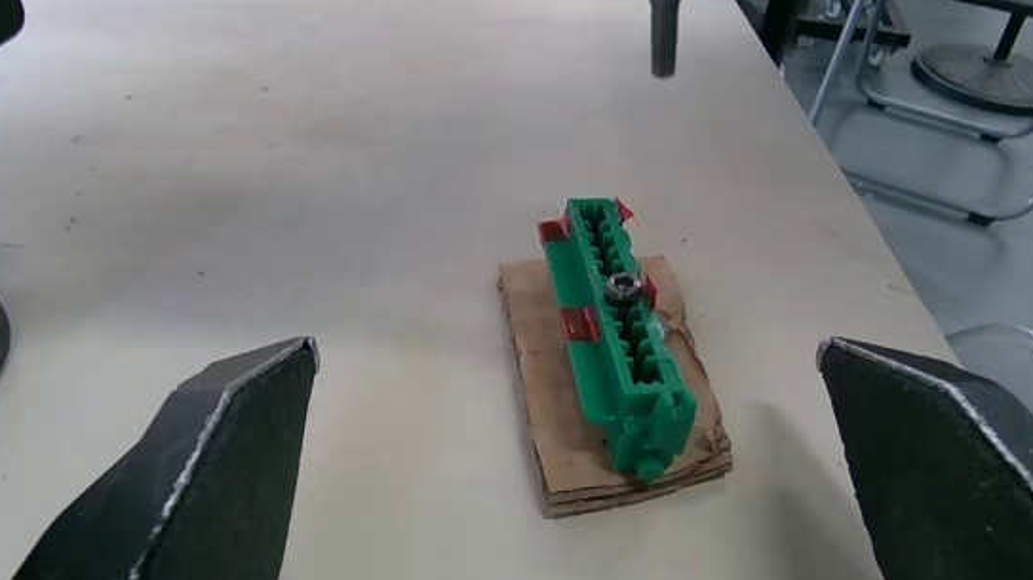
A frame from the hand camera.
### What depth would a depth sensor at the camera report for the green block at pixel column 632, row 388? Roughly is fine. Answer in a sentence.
The depth of the green block at pixel column 632, row 388 is 0.10 m.

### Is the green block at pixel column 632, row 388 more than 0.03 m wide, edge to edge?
no

